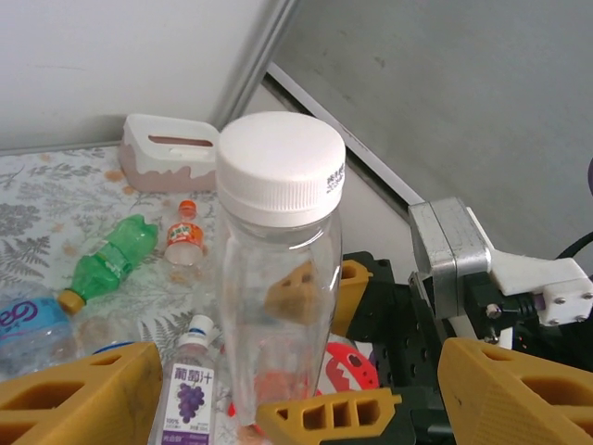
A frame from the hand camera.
Where in the image can you see a white cap?
=> x=280, y=162
Point to a grape bottle, then give the depth in centimetres.
=> x=190, y=389, 42.9 cm
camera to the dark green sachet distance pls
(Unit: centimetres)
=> not visible
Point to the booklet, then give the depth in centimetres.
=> not in this picture
Point to the green bottle.
=> x=111, y=260
Find an orange-capped bottle and give the pixel.
=> x=185, y=237
